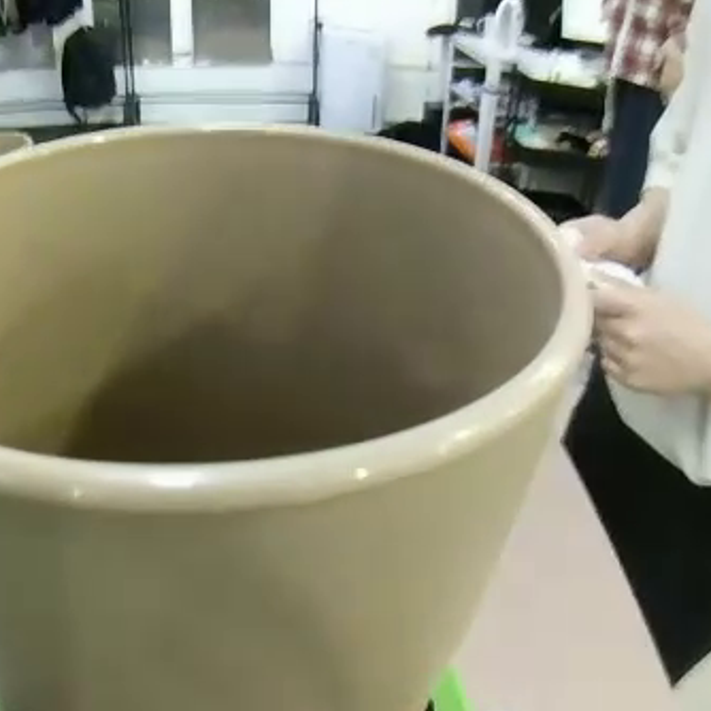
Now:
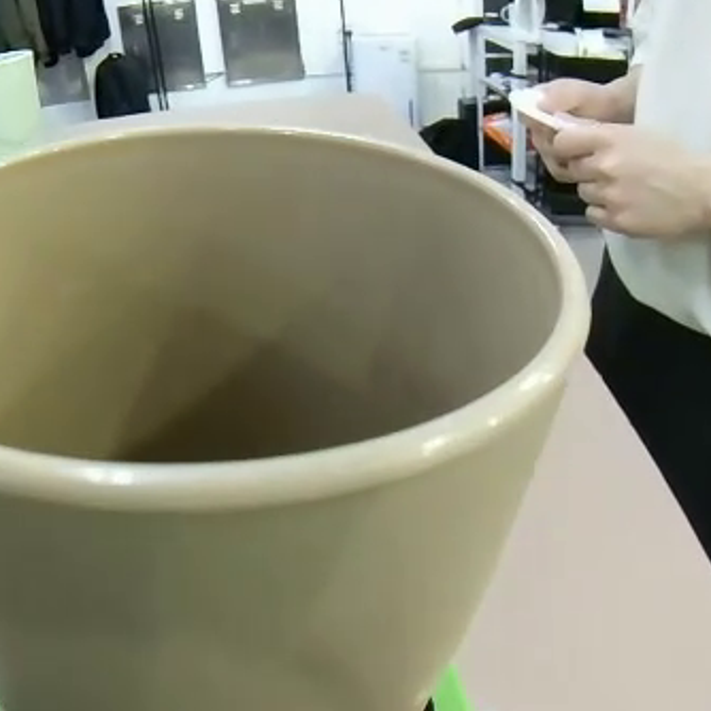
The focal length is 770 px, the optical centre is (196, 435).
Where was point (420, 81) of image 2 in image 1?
[386, 79]
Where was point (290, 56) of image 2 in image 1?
[259, 42]
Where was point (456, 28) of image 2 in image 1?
[430, 33]
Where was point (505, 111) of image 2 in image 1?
[471, 119]
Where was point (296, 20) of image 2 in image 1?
[269, 7]
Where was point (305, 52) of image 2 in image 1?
[275, 39]
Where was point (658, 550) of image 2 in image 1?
out of view
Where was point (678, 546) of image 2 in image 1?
out of view
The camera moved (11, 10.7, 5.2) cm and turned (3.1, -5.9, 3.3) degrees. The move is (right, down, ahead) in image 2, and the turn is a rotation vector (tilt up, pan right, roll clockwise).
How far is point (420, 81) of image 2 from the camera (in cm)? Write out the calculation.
Match in image 1: (386, 79)
Lens distortion: too large to triangulate
Estimated depth ~ 388.3 cm
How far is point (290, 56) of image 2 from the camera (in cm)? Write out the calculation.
Match in image 1: (259, 42)
Lens distortion: too large to triangulate
Estimated depth ~ 387.3 cm
